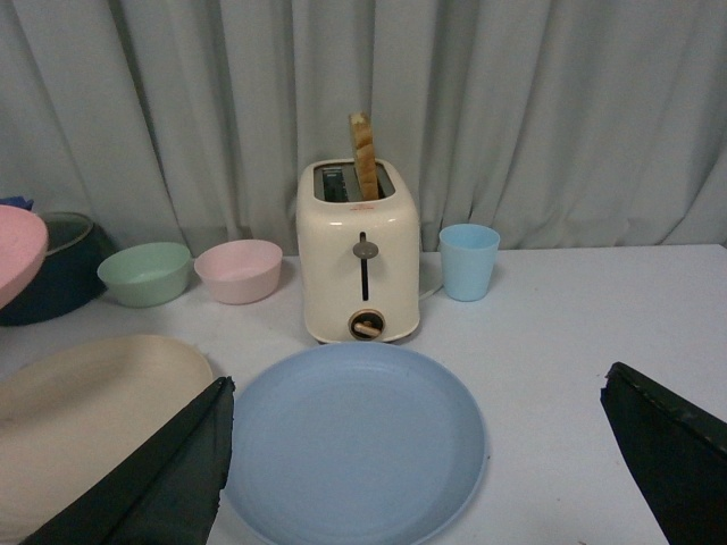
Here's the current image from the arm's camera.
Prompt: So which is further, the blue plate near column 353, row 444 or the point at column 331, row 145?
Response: the point at column 331, row 145

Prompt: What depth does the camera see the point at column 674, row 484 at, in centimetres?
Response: 8.0 centimeters

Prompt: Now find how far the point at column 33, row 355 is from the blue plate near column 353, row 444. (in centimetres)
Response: 40.2 centimeters

